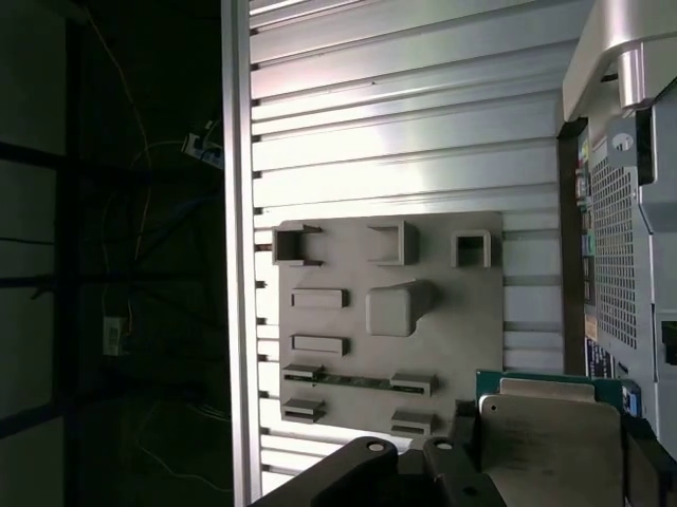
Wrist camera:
> How much extra distance from the camera does point x=47, y=377 have compared with point x=672, y=330?
4.3 feet.
> distance point x=176, y=299 and point x=34, y=342
1.7 feet.
> Hey, which is nearer the camera, point x=34, y=342 or point x=566, y=262?
Point x=566, y=262.
> What's the depth of point x=81, y=399 in this frame?
5.1 feet.
> Distance from point x=237, y=295 to point x=566, y=262?
0.8 feet.
> Estimate the distance between the camera and point x=237, y=295.
1.2 feet.
> Is the separation between point x=176, y=299 and the camera under 8 feet?
Yes.
